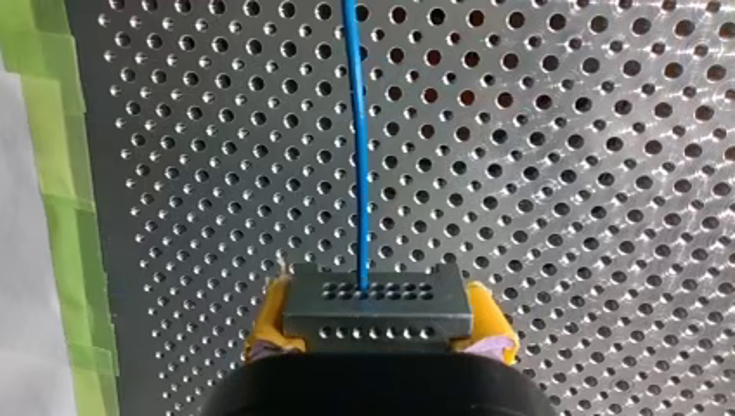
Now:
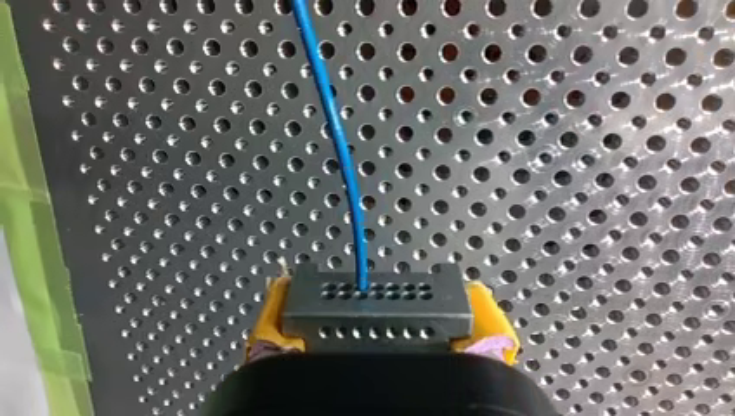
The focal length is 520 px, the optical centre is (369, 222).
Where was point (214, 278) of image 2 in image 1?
[242, 285]
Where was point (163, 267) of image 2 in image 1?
[196, 274]
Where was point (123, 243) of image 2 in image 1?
[161, 251]
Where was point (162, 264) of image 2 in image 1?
[195, 271]
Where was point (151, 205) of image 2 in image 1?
[189, 218]
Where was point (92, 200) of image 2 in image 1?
[134, 211]
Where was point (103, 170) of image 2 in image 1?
[147, 186]
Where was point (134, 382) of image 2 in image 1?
[159, 378]
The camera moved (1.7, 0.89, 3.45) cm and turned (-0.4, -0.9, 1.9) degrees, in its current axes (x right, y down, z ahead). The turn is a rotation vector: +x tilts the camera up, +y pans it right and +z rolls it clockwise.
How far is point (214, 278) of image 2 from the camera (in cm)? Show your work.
Same point in image 1: (242, 285)
Lens distortion: small
Corrected for the turn = (242, 285) rotated by (0.4, 0.9, -1.9) degrees = (253, 285)
Parallax in x = 253 - 214 = 39 px
Pixels from centre = 253 - 369 = -116 px
Depth = (focal length * move right - pixels from centre * move ahead) / parallax = (520 * 1.7 - (-116) * 3.45) / 39 = (884 - (-400.2)) / 39 = 1284.2 / 39 = 32.9 cm
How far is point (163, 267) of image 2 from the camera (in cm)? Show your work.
Same point in image 1: (196, 274)
Lens distortion: small
Corrected for the turn = (196, 274) rotated by (0.4, 0.9, -1.9) degrees = (207, 276)
Parallax in x = 207 - 163 = 44 px
Pixels from centre = 207 - 369 = -162 px
Depth = (focal length * move right - pixels from centre * move ahead) / parallax = (520 * 1.7 - (-162) * 3.45) / 44 = (884 - (-558.9)) / 44 = 1442.9 / 44 = 32.8 cm
